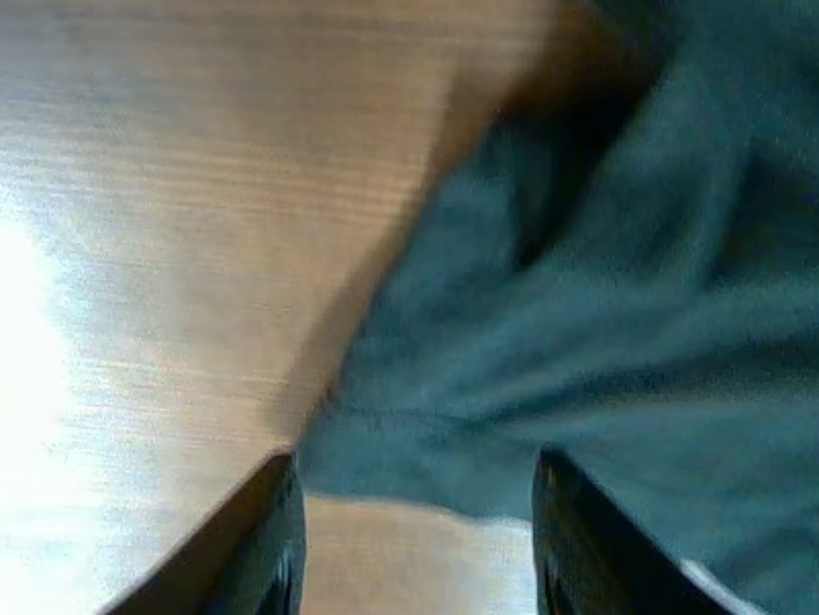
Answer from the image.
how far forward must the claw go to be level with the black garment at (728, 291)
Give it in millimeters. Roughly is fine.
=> 41 millimetres
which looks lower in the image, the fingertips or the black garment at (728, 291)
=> the fingertips
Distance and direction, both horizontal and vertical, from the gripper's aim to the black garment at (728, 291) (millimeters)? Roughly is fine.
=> right: 60 millimetres, then up: 8 millimetres
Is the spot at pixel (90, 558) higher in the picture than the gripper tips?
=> no
